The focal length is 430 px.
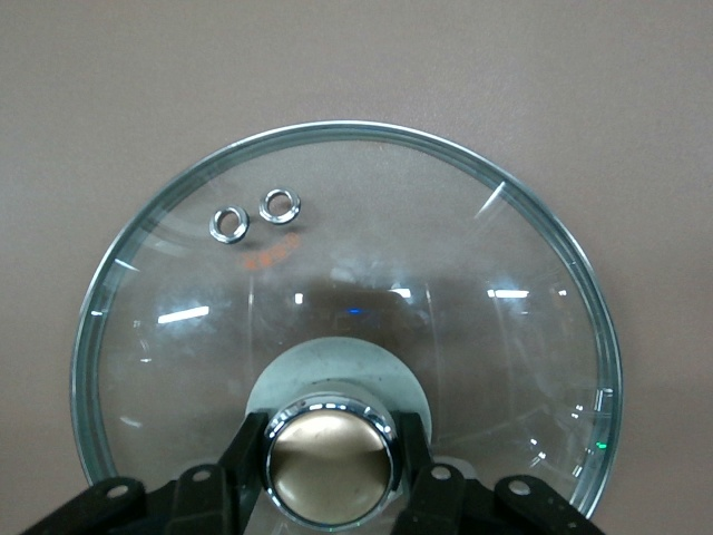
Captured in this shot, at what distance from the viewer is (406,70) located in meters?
0.184

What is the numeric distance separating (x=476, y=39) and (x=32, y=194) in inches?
8.11

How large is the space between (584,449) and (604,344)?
49mm

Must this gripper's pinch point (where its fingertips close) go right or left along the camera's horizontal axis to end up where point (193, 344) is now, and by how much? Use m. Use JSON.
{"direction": "left", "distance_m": 0.065}

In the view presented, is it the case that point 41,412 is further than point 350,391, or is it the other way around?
point 41,412

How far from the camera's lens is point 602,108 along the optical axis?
0.604 feet

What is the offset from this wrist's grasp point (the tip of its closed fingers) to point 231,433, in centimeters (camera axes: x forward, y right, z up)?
(3.1, -4.8, -1.1)

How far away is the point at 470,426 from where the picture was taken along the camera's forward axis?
0.634 feet

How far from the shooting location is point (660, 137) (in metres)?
0.185

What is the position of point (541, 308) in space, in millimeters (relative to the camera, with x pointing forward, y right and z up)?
(189, 80, -16)

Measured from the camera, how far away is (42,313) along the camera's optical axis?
19.5 centimetres

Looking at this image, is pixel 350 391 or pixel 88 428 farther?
pixel 88 428

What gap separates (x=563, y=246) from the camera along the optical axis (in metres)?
0.186

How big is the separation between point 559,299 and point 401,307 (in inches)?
2.75

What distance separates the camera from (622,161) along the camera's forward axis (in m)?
0.186

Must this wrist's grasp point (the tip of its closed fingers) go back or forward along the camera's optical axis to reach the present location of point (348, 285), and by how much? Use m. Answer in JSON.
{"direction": "forward", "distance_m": 0.025}

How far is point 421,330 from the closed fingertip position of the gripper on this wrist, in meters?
0.058

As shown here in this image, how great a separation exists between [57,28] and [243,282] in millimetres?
135

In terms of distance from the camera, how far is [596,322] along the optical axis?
189mm

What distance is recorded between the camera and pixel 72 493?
203 millimetres

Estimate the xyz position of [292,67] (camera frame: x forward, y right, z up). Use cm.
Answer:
(18.5, -2.9, 8.8)

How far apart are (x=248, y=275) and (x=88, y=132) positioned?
0.095 metres

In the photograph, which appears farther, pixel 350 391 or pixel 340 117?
pixel 340 117

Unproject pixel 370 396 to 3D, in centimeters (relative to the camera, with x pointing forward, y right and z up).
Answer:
(14.3, 0.3, -4.1)

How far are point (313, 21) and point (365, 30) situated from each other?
2.3 centimetres
